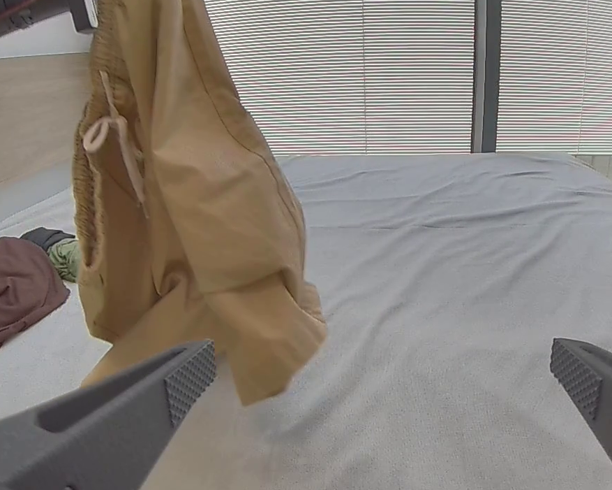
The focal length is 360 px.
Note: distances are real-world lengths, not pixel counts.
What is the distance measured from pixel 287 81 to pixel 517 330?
4.514 ft

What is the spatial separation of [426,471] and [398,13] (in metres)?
1.527

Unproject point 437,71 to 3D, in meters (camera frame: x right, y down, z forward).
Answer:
(0.550, -0.728, 1.343)

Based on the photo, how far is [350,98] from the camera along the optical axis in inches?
57.88

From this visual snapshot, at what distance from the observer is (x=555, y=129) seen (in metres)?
1.231

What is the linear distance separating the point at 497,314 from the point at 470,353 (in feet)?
0.333

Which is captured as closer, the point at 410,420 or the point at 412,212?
the point at 410,420

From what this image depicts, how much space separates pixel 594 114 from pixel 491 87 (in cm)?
51.2

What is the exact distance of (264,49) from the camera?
4.735ft

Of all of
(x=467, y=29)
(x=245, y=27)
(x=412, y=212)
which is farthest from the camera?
(x=245, y=27)

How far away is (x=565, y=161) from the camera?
1136 millimetres

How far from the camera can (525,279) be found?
1.893ft

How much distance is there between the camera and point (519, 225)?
75.5 cm

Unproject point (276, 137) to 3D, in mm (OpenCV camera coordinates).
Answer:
(-143, -480, 1606)

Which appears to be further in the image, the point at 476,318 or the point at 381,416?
the point at 476,318

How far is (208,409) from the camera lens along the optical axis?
0.451m

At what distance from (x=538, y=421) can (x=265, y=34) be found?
63.10 inches

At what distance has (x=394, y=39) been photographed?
51.87 inches

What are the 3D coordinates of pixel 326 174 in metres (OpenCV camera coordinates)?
(0.068, -0.239, 1.224)

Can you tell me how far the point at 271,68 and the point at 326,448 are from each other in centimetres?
147.8

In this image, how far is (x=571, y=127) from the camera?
1209 millimetres

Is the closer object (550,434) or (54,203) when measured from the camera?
(550,434)

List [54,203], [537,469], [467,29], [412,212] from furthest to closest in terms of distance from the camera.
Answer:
[467,29] → [54,203] → [412,212] → [537,469]
